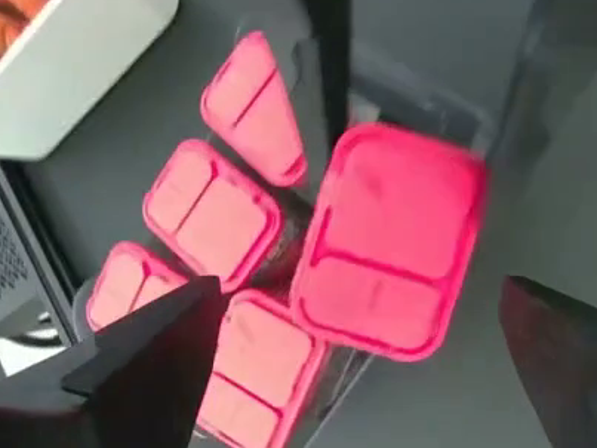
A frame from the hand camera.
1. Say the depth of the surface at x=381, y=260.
5.5 in
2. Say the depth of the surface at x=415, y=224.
5.4 in
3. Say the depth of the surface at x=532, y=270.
9.6 in
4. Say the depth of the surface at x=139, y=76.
13.8 in
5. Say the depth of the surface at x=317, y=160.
5.8 in
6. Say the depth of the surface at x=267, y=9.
4.8 in
